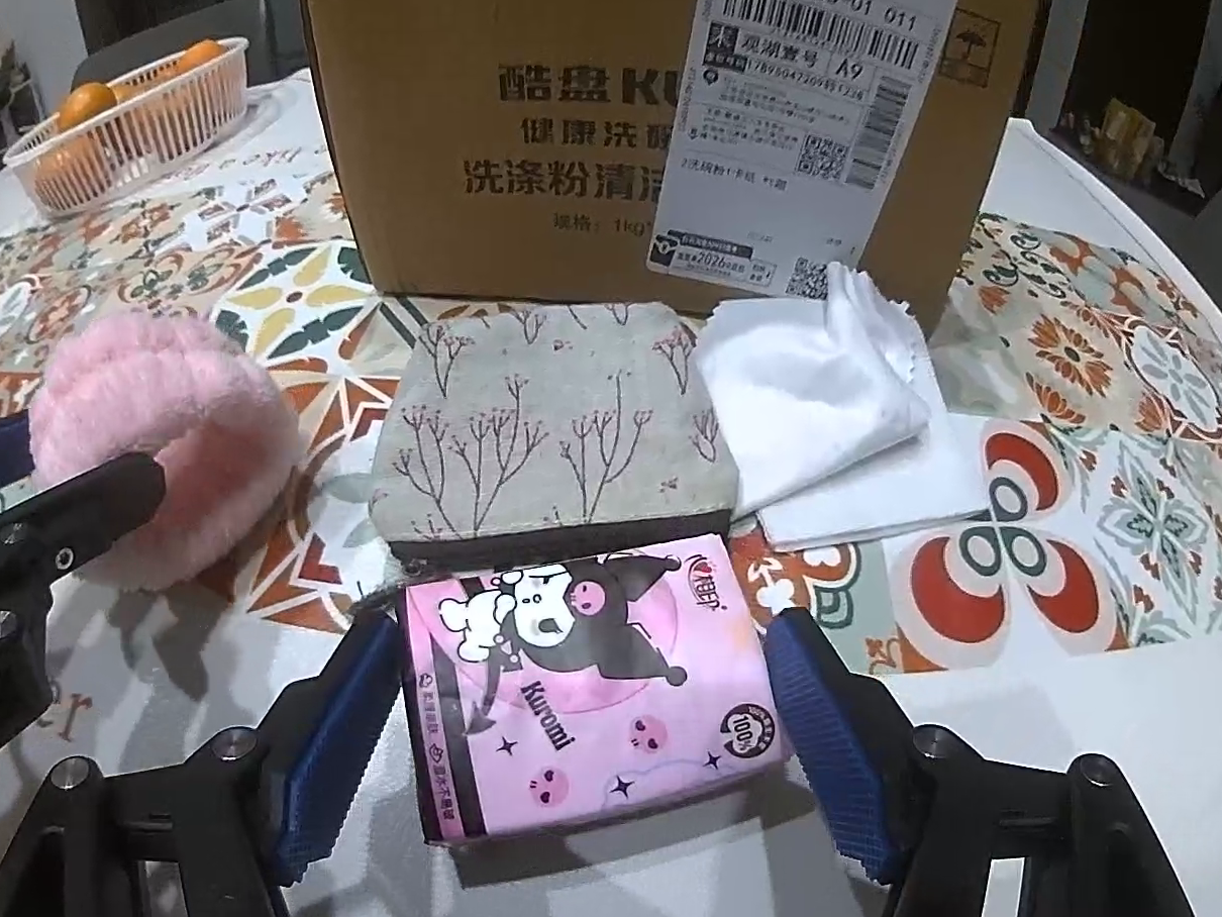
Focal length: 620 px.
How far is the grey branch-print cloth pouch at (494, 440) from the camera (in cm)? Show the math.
Real span ≈ 9.7 cm
Edges: (375, 457), (712, 411)
Span in the image = √((712 - 375)² + (457 - 411)²) = 340 px
Distance = focal length × real span / span in the image = 620 × 9.7 / 340 = 17.7 cm
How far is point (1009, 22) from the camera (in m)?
0.12
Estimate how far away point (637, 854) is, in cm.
11.4
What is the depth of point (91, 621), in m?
0.15
